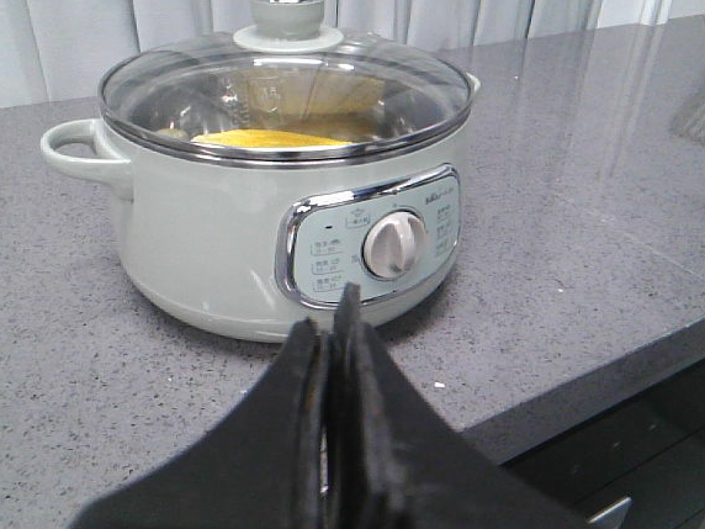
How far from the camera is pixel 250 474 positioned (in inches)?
2.48

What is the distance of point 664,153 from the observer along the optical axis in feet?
2.14

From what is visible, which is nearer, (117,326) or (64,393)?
(64,393)

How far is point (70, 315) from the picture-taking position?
40.7 centimetres

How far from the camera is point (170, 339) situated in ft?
1.28

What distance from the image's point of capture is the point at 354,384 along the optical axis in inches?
3.70

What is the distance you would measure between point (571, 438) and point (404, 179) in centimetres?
21.4

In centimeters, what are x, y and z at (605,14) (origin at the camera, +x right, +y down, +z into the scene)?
(47.5, -46.9, 112.7)

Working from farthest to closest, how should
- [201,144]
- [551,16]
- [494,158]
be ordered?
[551,16], [494,158], [201,144]

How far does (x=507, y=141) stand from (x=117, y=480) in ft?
1.72

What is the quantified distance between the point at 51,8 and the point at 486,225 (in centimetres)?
55.2

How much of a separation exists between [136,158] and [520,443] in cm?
27.9

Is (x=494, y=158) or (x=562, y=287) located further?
(x=494, y=158)

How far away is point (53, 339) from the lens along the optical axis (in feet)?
1.27

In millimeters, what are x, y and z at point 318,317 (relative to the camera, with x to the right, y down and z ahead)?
(-19, 30, 349)

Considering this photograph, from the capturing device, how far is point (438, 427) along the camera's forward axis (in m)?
0.08

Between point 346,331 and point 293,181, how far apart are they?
0.20 m

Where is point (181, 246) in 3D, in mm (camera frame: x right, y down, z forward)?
(-96, -10, 337)

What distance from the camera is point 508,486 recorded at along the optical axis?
0.209 feet

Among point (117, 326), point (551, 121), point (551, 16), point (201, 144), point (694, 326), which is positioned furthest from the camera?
point (551, 16)

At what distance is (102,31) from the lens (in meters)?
0.72

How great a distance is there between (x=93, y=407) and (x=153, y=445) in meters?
0.05

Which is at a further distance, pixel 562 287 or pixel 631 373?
pixel 562 287
